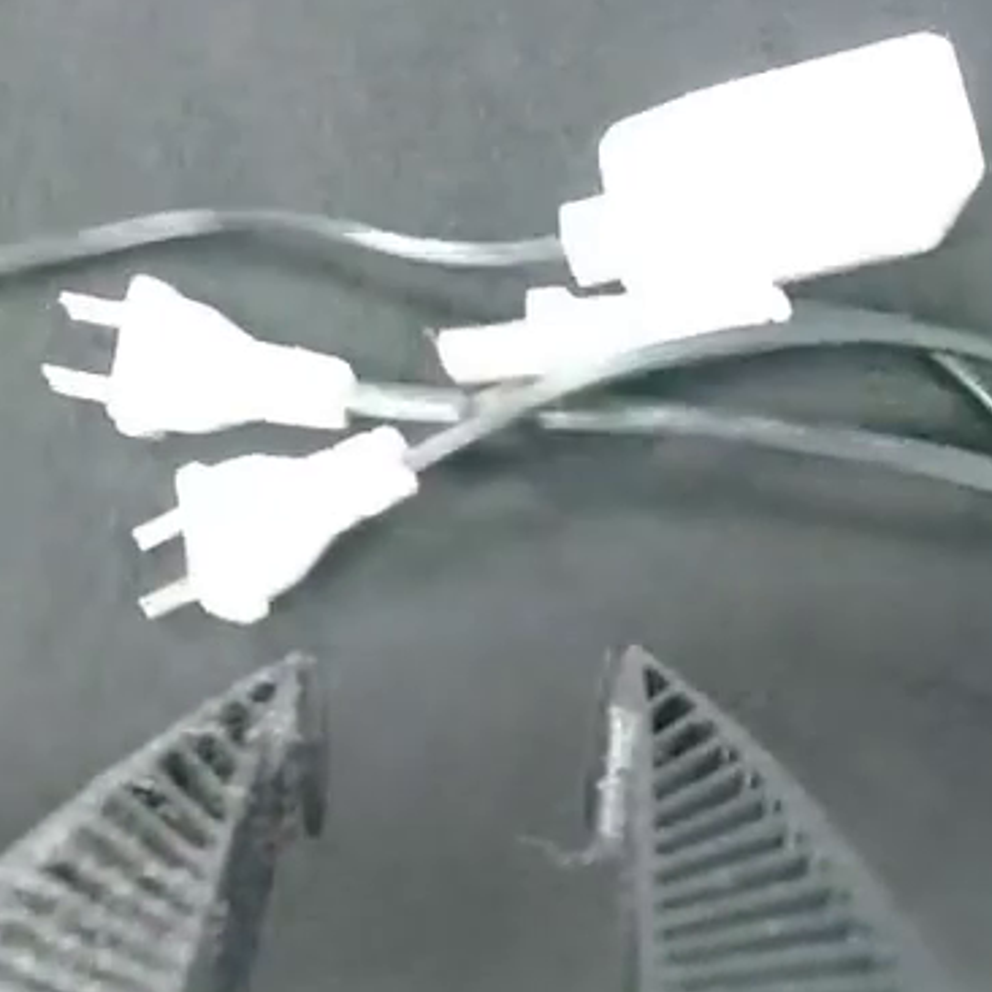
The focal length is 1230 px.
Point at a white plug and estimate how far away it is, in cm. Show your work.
Position in the image: (258, 516)
Endpoints: (262, 456), (287, 586)
Size in pixels = √((287 - 262)² + (586 - 456)²) = 132 px
True size ≈ 2.1 cm
Depth = focal length · true size / size in pixels = 1230 · 2.1 / 132 = 19.6 cm
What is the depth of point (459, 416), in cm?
19.1
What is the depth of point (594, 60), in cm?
20.2
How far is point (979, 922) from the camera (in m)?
0.182
